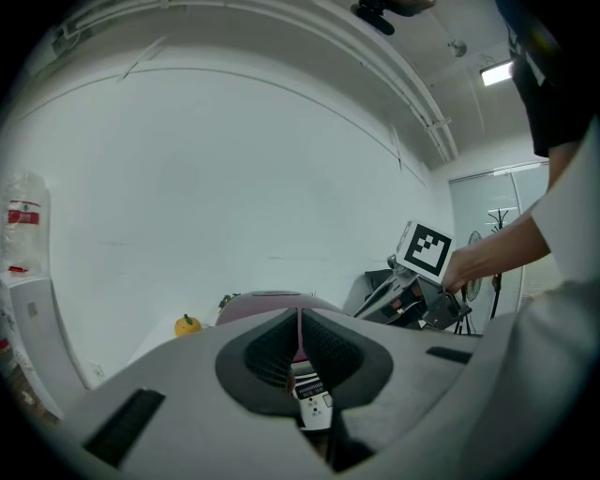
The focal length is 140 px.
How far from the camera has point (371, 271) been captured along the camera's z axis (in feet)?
2.824

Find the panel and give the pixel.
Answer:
(311, 395)

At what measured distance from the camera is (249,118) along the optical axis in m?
0.597

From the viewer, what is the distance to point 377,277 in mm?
812

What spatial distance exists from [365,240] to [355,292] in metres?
0.349

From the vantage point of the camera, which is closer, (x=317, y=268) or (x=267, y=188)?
(x=267, y=188)

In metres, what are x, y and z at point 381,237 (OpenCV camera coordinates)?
(0.626, -0.010, 0.995)

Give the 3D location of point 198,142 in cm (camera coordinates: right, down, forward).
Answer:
(-46.1, -44.0, 49.1)

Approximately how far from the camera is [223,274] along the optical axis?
533mm

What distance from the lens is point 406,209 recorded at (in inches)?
48.70

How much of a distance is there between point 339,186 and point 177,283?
38.29 inches

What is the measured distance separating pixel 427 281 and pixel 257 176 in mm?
687

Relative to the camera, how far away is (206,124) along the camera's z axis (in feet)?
1.643

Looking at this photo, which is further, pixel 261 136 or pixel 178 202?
pixel 261 136

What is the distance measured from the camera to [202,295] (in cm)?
48.8

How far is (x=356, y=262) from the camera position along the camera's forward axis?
864 mm

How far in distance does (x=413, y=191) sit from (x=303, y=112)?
152.4cm

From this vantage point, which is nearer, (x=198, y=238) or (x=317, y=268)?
(x=198, y=238)
